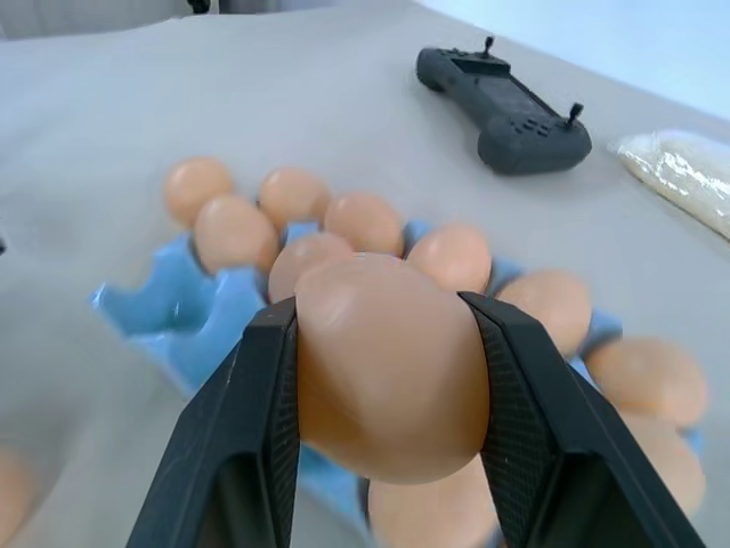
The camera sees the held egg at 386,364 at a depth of 7.6cm.
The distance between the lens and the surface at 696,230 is 33.3cm.
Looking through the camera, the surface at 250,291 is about 21.8cm away.
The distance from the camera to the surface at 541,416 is 6.0cm.
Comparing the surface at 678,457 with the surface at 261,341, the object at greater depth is the surface at 678,457.
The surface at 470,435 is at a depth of 7.7cm.
